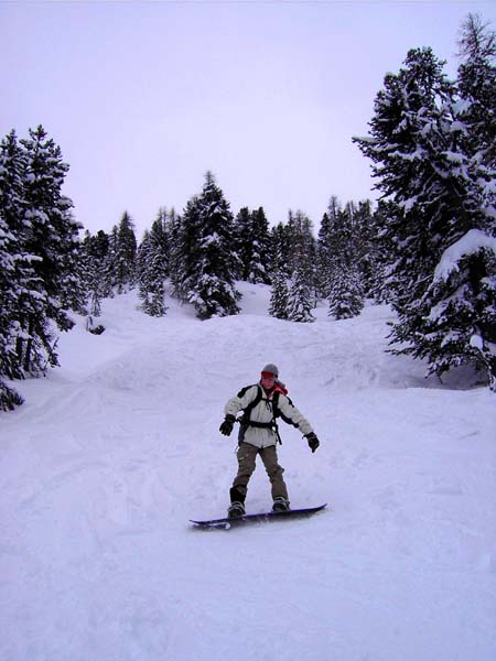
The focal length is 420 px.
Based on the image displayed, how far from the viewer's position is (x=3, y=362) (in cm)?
1105

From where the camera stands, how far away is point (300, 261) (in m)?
50.8

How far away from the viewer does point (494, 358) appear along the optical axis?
421 inches

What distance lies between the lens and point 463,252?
34.7ft

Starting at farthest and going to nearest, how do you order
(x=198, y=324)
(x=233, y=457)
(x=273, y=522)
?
(x=198, y=324) → (x=233, y=457) → (x=273, y=522)

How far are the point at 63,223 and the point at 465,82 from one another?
14.9 metres

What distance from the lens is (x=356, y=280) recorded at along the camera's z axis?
166ft

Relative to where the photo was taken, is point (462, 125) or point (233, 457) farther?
point (462, 125)

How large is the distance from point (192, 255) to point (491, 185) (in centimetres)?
2897

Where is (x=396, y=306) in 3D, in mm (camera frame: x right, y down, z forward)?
(4781, -764, 13672)

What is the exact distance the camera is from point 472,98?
12680 mm

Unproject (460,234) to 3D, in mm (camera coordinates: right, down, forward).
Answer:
(5862, -2664, 11711)

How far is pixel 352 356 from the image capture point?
17688mm

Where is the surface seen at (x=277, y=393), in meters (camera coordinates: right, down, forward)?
(0.43, 0.94, 6.25)

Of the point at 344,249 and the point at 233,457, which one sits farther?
the point at 344,249

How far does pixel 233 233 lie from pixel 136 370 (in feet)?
82.0

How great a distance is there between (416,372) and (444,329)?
130 inches

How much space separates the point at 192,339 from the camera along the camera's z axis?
20.8 meters

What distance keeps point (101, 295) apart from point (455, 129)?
4239cm

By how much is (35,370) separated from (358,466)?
1453 centimetres

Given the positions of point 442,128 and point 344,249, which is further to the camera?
point 344,249

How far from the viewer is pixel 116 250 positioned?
214 ft

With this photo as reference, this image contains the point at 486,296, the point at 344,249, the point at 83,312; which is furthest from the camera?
the point at 344,249
